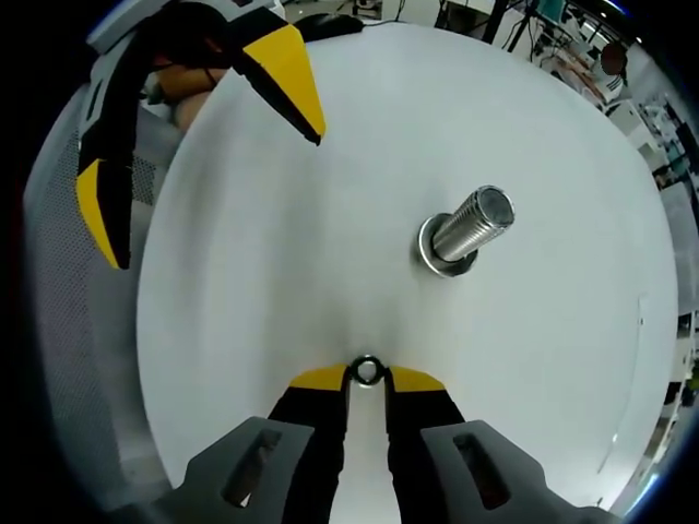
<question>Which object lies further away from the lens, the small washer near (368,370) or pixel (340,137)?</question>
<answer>pixel (340,137)</answer>
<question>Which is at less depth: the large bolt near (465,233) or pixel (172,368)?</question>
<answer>large bolt near (465,233)</answer>
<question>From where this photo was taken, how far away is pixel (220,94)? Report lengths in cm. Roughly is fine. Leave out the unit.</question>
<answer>17</answer>
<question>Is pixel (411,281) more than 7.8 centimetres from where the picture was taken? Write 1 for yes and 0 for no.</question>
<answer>1</answer>
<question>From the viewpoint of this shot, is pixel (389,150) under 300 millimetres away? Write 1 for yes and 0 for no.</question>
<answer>1</answer>
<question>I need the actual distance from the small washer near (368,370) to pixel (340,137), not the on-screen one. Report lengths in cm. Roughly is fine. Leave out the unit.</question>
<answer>16</answer>
